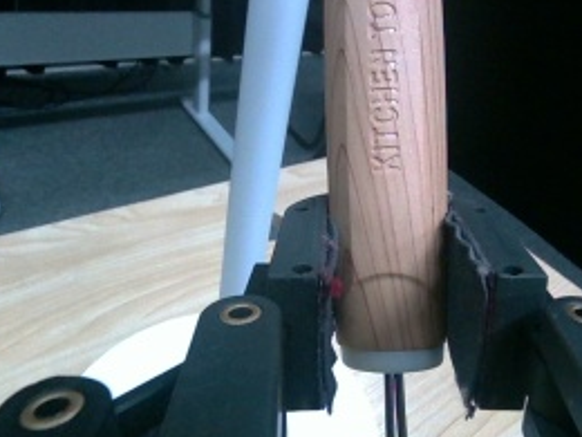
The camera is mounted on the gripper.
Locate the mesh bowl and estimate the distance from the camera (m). No mesh bowl in this image
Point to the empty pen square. Not in the image
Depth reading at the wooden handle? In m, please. 0.093 meters
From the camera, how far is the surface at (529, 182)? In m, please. 1.254 meters
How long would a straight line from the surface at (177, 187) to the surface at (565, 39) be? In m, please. 1.139 meters
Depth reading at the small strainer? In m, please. Small strainer not found
